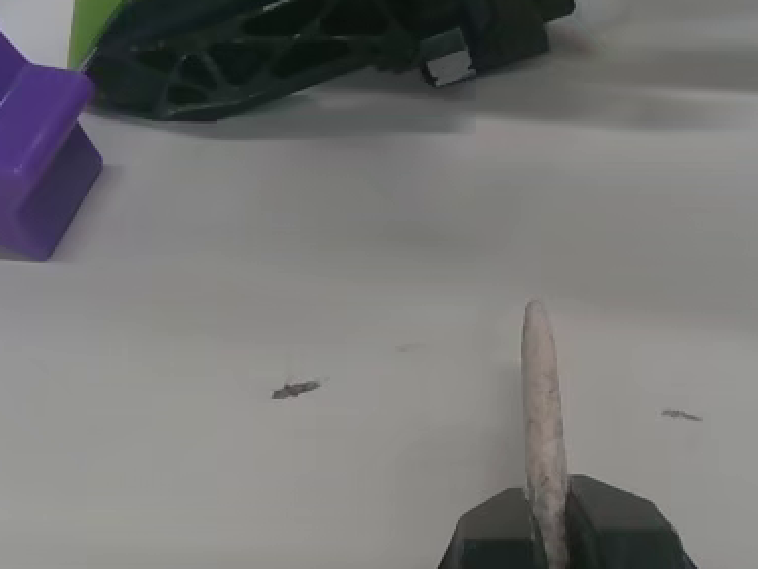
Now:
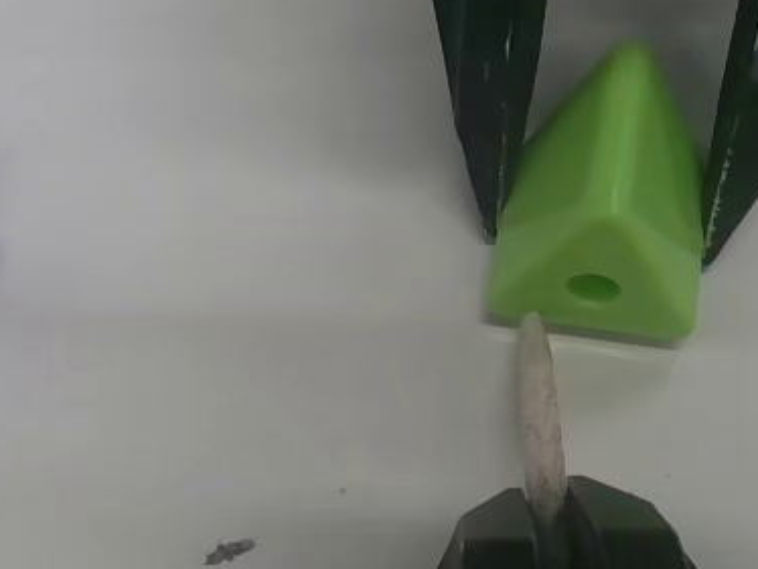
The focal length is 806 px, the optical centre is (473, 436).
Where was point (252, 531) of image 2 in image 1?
[319, 375]
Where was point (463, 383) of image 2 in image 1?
[519, 280]
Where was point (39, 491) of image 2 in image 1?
[126, 337]
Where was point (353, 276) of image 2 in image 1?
[429, 204]
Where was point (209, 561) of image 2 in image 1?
[276, 396]
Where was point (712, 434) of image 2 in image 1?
[741, 329]
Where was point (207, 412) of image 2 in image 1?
[289, 288]
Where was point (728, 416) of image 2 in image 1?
[755, 317]
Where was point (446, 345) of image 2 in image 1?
[507, 253]
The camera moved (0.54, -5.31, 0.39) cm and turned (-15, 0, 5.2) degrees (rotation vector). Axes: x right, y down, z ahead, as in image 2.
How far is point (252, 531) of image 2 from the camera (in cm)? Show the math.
Same point in image 1: (319, 375)
Lens distortion: small
With the camera's turn undone = (319, 375) rotated by (15, 0, -5.2) degrees = (296, 169)
Parallax in y = 169 − 531 = -362 px
Pixels from centre = 169 − 436 = -267 px
Depth = (focal length × move down − pixels from centre × move ahead) ÷ parallax = (806 × (-5.31) − (-267) × 0.39) ÷ (-362) = (-4279.86 − (-104.13)) ÷ (-362) = -4175.73 ÷ (-362) = 11.5 cm
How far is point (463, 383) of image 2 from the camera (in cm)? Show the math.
Same point in image 1: (519, 280)
Lens distortion: small
With the camera's turn undone = (519, 280) rotated by (15, 0, -5.2) degrees = (497, 40)
Parallax in y = 40 − 383 = -343 px
Pixels from centre = 40 − 436 = -396 px
Depth = (focal length × move down − pixels from centre × move ahead) ÷ parallax = (806 × (-5.31) − (-396) × 0.39) ÷ (-343) = (-4279.86 − (-154.44)) ÷ (-343) = -4125.42 ÷ (-343) = 12.0 cm
